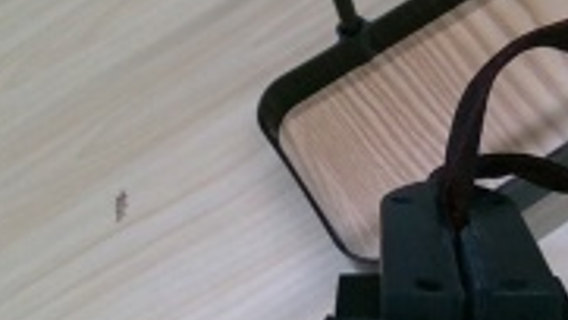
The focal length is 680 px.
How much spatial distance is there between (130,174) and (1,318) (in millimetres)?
83

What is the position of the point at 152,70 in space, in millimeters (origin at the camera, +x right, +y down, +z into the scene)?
(-63, -43, 360)

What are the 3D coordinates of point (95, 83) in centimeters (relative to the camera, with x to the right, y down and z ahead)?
(-9.2, -3.7, 36.8)

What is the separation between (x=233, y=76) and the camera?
340mm

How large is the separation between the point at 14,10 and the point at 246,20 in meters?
0.143

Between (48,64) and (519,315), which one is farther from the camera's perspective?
(48,64)

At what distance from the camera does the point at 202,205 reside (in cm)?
30.8

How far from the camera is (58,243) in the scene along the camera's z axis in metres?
0.324

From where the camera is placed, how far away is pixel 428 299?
83 millimetres

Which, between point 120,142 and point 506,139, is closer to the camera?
point 506,139

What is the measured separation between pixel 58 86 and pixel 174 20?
0.068 m

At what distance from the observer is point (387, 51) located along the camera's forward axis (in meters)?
0.303

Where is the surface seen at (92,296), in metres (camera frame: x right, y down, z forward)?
(-0.080, 0.059, 0.303)

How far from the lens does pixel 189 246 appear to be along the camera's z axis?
30.0 cm

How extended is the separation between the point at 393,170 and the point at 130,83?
15.2 centimetres

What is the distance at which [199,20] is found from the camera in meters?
0.367

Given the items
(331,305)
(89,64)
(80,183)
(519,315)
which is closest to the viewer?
(519,315)

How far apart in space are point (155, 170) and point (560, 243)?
183 mm

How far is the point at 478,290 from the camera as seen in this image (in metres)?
0.083

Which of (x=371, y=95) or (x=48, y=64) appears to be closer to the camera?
(x=371, y=95)

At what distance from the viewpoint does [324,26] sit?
1.109ft

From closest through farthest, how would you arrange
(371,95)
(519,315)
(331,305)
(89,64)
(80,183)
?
1. (519,315)
2. (331,305)
3. (371,95)
4. (80,183)
5. (89,64)

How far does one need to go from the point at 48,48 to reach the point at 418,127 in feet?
0.701
